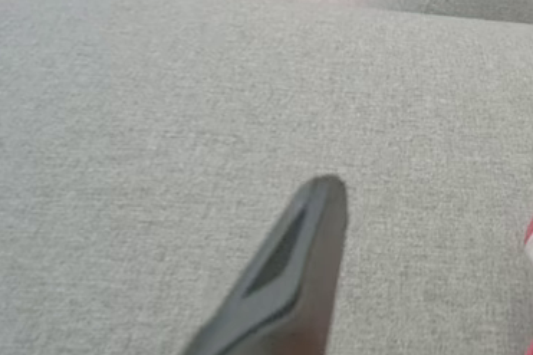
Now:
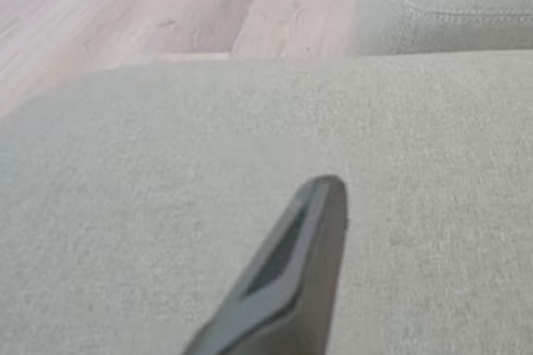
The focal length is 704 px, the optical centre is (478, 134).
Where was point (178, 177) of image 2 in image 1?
[134, 147]
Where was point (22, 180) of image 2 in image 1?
out of view
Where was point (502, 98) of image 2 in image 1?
out of view
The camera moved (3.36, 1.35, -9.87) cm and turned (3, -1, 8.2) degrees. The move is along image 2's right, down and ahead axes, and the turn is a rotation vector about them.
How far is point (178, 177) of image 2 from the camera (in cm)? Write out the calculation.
Match in image 1: (134, 147)
Lens distortion: small
Without the rotation = (134, 147) rotated by (-3, 1, -8.2) degrees = (156, 231)
Shift in y = 231 − 177 = 54 px
Pixels from centre = 231 − 134 = 97 px
Depth = (focal length × move down − pixels from centre × move ahead) ÷ shift = (704 × 1.35 − 97 × (-9.87)) ÷ 54 = (950.4 − (-957.39)) ÷ 54 = 1907.79 ÷ 54 = 35.3 cm
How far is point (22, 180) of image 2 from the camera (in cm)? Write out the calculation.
Match in image 1: out of view, so can't triangulate
Estimated depth ≈ 36.0 cm
